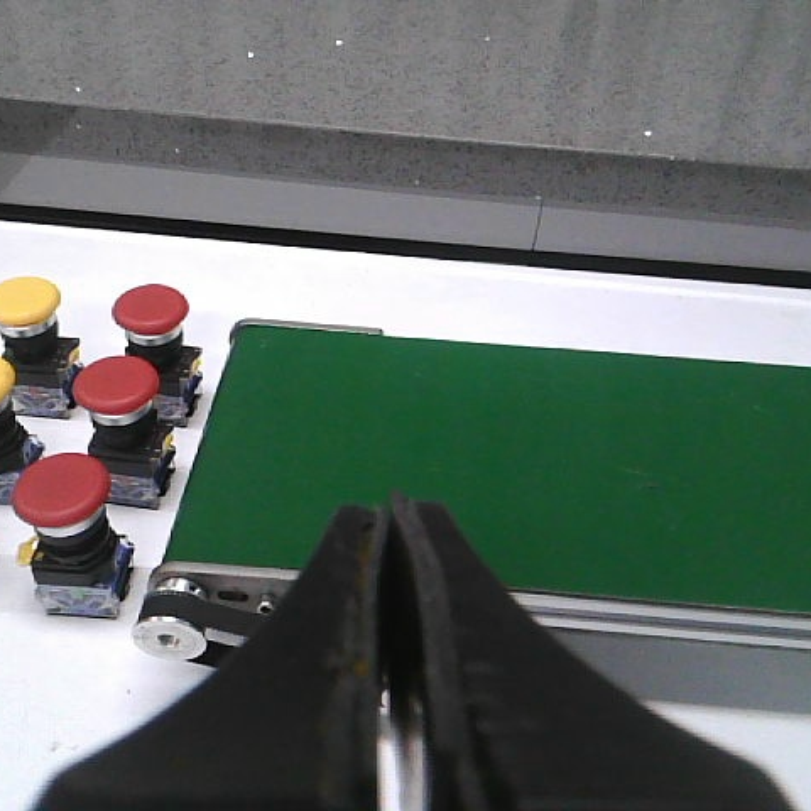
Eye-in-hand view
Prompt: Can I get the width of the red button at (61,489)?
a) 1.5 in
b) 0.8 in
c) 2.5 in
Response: a) 1.5 in

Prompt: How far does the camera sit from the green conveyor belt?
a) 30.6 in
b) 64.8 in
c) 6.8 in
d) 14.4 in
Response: d) 14.4 in

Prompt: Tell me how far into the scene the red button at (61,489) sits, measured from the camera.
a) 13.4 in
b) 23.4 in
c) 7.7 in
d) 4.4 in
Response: a) 13.4 in

